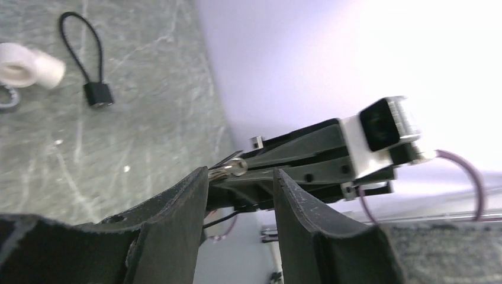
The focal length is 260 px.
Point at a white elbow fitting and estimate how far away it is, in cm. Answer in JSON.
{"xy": [30, 67], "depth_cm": 26.1}
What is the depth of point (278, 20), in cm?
74.8
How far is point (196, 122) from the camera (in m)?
0.631
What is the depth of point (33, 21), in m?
0.313
